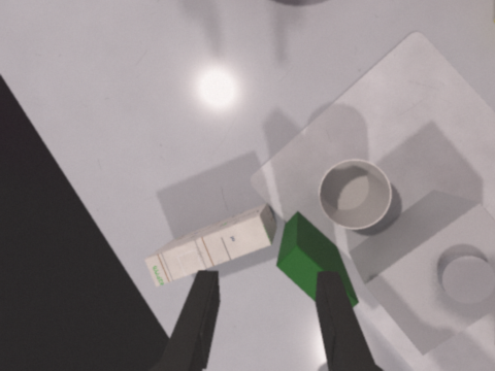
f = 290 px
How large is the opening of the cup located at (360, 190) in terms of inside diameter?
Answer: 5.6 cm
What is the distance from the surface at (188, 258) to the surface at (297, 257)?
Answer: 11.4 cm
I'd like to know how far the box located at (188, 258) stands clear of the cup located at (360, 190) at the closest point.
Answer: 5.1 cm
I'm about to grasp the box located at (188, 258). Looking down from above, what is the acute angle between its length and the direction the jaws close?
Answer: 23 degrees
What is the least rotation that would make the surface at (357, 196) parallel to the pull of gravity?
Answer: 90 degrees
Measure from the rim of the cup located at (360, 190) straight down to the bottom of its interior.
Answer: 5.2 cm
